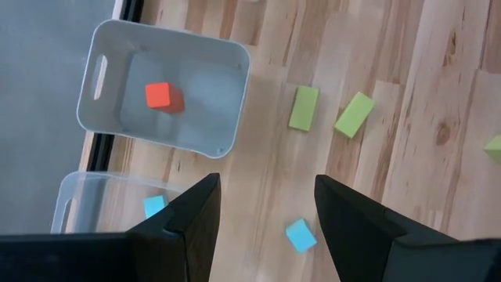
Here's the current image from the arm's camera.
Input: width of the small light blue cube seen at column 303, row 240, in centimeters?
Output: Approximately 2.9 cm.
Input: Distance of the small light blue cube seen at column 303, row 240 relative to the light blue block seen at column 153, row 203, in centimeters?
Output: Somewhere around 21.1 cm.
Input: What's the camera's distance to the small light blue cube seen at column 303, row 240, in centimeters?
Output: It's 33.4 cm away.
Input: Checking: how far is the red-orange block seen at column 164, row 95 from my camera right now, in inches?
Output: Approximately 12.3 in.
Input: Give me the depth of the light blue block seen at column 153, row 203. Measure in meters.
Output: The light blue block seen at column 153, row 203 sits about 0.353 m away.
